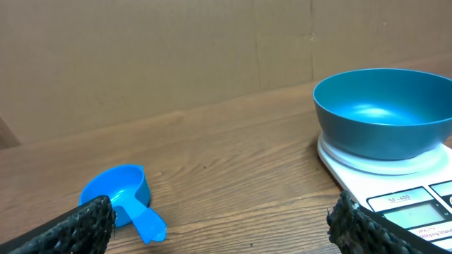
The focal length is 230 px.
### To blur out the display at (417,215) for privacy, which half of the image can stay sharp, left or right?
left

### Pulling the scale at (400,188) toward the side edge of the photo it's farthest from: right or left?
left

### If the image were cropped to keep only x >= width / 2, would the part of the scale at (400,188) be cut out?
no

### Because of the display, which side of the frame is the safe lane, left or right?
left

